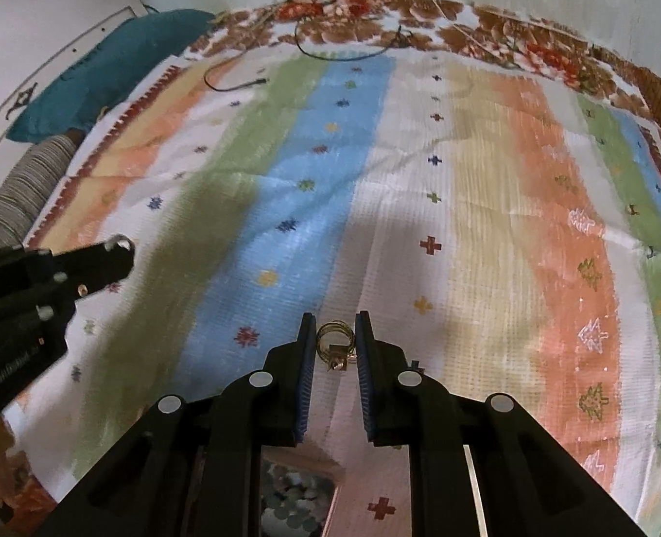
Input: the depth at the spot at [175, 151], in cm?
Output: Estimated at 39.1 centimeters.
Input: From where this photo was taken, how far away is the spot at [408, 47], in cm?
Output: The depth is 48.7 centimeters.
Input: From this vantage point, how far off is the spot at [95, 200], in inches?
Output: Depth: 14.4 inches.
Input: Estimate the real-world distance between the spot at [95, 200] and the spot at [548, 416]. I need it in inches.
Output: That's roughly 25.1 inches.
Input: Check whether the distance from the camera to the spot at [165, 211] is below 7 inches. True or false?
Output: false
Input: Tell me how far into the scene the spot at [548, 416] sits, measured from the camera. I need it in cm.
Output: It's 17.8 centimeters away.
